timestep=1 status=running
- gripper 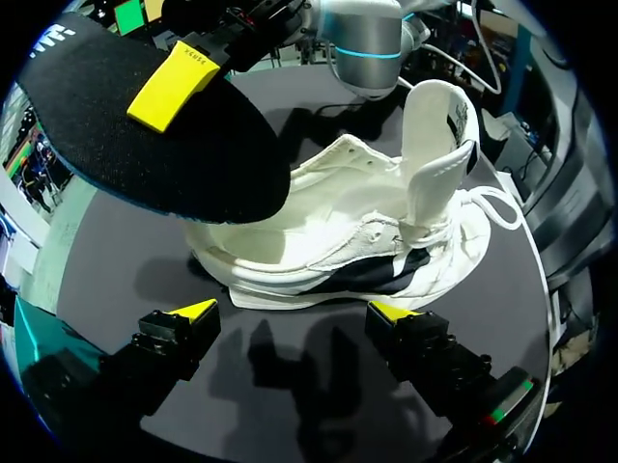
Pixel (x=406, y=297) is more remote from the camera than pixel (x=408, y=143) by 0.05m.
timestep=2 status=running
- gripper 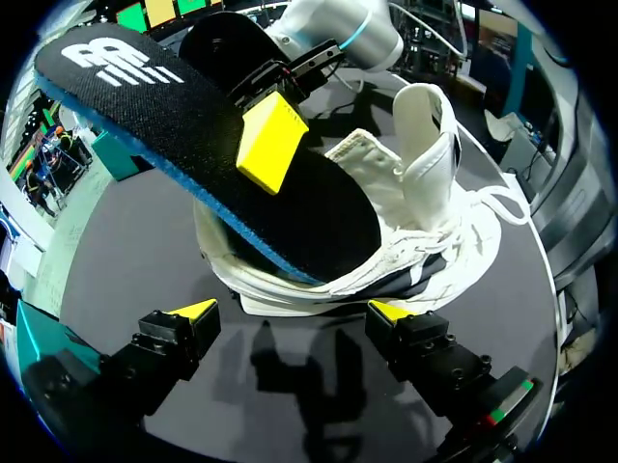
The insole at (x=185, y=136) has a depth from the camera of 0.05m.
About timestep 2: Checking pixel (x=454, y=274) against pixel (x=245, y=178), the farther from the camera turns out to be pixel (x=454, y=274).
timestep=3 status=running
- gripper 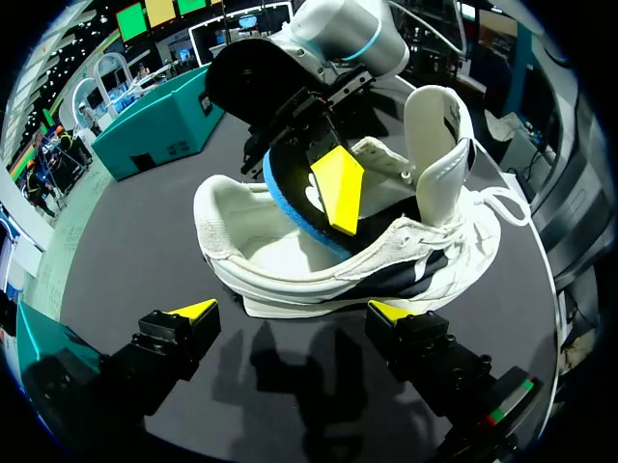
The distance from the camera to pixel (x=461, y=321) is 0.15m.
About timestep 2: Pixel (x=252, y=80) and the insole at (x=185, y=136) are 0.09m apart.
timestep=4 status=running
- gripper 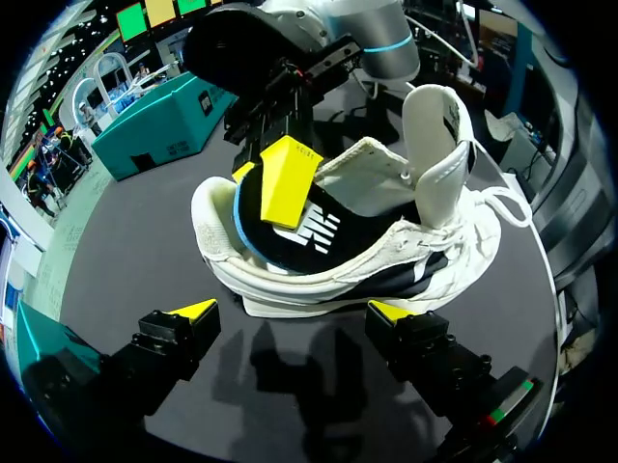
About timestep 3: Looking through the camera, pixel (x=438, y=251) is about 0.12m away.
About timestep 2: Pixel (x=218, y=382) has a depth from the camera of 0.14m.
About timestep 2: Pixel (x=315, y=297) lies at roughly 0.11m from the camera.
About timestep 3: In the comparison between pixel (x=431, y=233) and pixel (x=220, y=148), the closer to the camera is pixel (x=431, y=233).
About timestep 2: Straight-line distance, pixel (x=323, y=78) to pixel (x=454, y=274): 0.18m.
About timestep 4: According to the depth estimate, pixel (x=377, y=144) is 0.11m from the camera.
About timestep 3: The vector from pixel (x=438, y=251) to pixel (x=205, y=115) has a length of 0.47m.
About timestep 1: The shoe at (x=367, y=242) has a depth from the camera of 0.10m.
